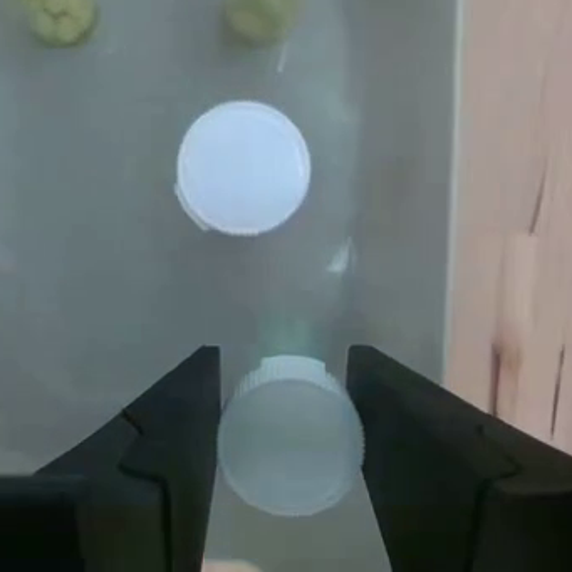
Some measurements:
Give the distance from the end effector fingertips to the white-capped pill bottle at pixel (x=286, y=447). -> approximately 2.1 centimeters
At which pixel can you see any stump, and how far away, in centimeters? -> not found
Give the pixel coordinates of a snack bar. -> not in view
